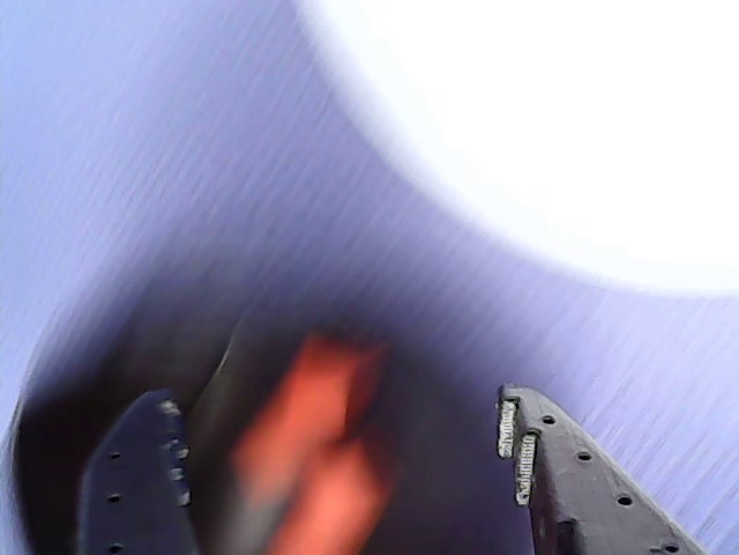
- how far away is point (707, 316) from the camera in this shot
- 0.180 m.
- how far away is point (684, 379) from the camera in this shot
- 0.185 m.
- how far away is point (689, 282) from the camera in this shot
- 0.179 m.
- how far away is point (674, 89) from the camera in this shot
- 0.170 m.
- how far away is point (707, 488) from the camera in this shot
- 0.188 m.
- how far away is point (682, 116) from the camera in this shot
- 0.171 m.
